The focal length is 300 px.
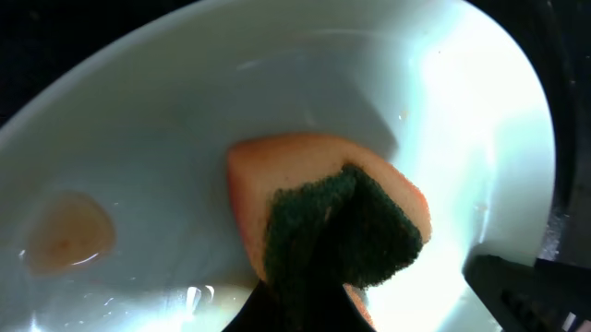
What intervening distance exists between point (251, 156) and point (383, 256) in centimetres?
4.4

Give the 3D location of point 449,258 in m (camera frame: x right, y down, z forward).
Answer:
(0.067, 0.041, 0.132)

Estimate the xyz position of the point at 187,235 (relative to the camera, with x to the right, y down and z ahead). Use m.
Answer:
(-0.033, 0.021, 0.089)

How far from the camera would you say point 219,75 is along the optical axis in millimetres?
78

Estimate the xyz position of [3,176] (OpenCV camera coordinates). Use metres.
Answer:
(-0.063, 0.002, 0.064)

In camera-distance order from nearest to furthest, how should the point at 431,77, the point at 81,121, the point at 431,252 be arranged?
1. the point at 81,121
2. the point at 431,77
3. the point at 431,252

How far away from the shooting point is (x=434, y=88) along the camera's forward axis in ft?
0.32

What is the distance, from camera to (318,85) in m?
0.09

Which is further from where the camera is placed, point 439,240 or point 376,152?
point 439,240

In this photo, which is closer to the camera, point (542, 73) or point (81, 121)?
point (81, 121)

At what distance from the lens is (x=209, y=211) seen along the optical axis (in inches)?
3.50

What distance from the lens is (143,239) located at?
0.278 feet

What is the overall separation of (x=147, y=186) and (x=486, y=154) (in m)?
0.12

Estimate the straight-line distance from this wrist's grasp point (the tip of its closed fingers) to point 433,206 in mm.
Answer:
62

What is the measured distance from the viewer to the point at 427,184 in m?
0.11

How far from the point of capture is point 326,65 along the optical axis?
0.09 meters

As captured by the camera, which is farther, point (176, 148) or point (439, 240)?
point (439, 240)

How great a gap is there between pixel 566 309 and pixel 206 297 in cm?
12.7

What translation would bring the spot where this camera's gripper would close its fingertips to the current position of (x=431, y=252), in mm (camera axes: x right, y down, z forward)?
(57, 2, 31)

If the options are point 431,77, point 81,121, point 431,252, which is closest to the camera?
point 81,121

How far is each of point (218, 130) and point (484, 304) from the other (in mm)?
139

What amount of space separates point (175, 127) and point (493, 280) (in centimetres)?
14.2

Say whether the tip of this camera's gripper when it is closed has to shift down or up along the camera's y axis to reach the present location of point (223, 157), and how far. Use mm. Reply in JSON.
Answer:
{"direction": "up", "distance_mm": 36}

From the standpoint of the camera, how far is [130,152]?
0.08 meters

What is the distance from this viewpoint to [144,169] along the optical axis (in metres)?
0.08

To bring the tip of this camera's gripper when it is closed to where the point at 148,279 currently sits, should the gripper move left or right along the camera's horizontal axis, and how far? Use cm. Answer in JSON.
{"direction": "left", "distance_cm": 4.3}
